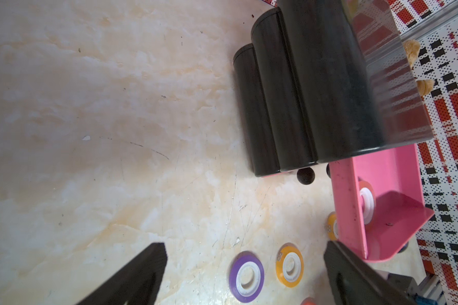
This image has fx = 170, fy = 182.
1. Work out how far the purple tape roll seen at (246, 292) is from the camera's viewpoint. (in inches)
9.4 inches
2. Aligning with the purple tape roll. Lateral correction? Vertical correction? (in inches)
Right: 0.1 inches and down: 7.1 inches
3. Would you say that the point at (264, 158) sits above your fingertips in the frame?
Yes
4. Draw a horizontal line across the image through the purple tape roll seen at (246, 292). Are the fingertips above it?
Yes
